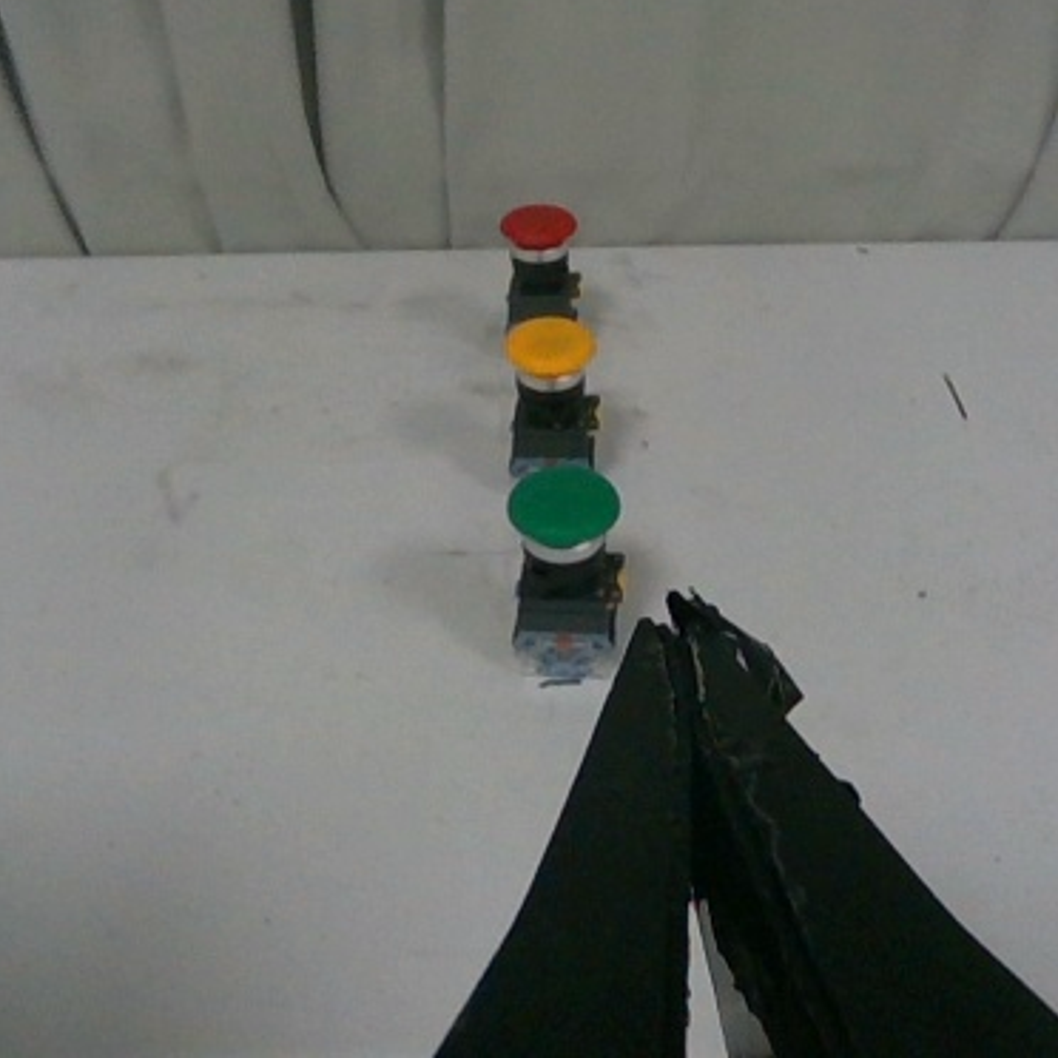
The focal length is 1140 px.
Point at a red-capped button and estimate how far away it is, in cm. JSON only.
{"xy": [530, 226], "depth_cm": 55.6}
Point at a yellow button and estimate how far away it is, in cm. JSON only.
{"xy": [550, 348], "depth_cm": 46.0}
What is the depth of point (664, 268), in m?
0.667
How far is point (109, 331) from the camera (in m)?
0.628
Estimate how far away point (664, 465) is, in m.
0.516
